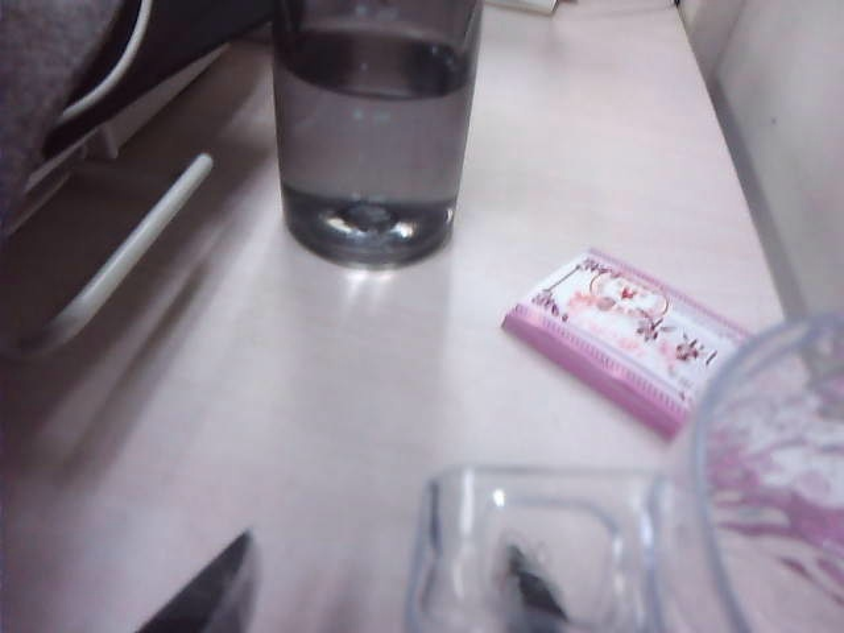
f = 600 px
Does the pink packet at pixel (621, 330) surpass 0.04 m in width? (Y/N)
Y
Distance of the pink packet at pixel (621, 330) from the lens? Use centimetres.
21.0
